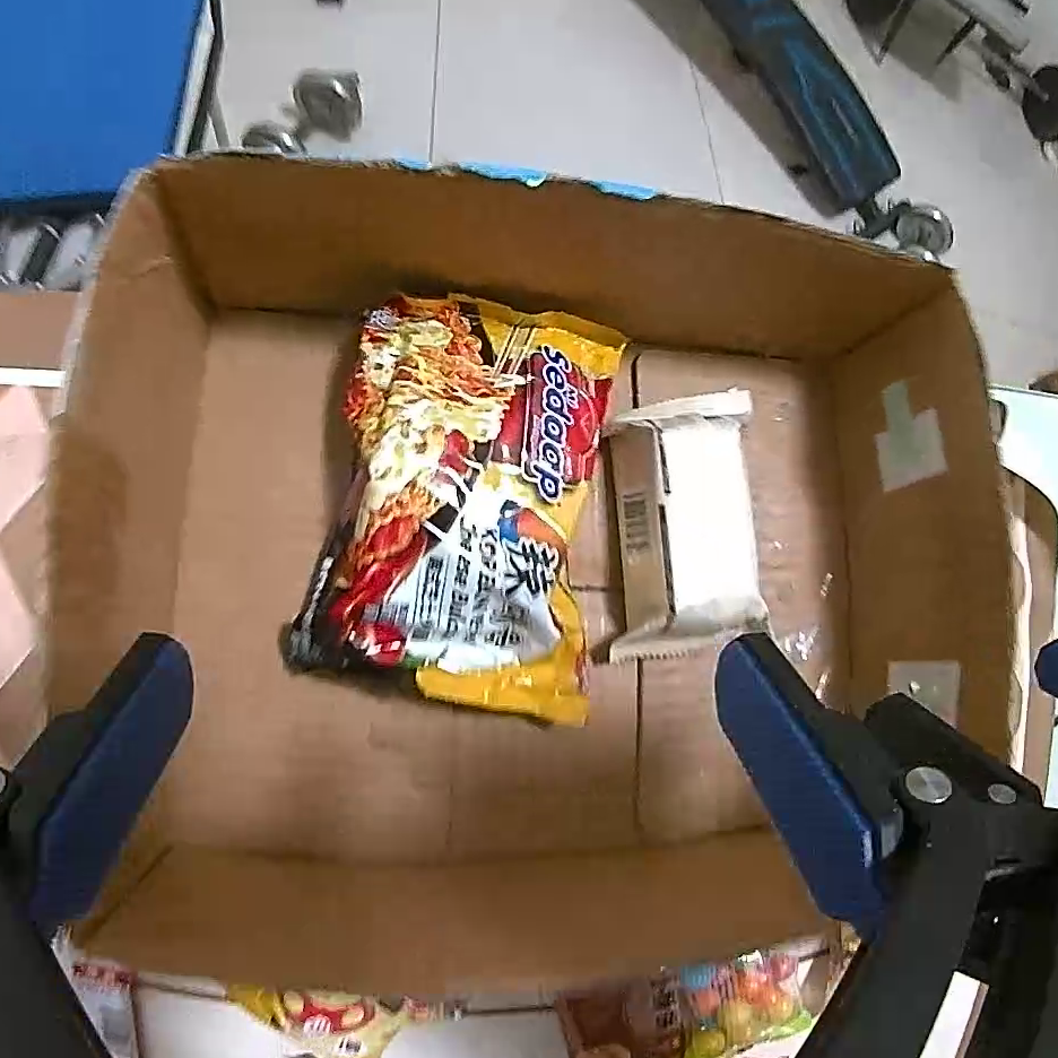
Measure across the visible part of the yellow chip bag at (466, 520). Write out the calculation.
Real size ≈ 15.0 cm
Edges: (432, 698), (507, 308)
Size in pixels = √((507 − 432)² + (698 − 308)²) = 397 px
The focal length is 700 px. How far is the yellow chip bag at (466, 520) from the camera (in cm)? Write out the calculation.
Depth = focal length × real size ÷ size in pixels = 700 × 15.0 ÷ 397 = 26.4 cm
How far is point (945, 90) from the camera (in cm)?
157.7
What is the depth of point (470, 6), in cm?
130.4
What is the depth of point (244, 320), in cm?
28.9
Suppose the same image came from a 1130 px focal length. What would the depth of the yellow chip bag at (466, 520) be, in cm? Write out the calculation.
Depth = focal length × real size ÷ size in pixels = 1130 × 15.0 ÷ 397 = 42.7 cm
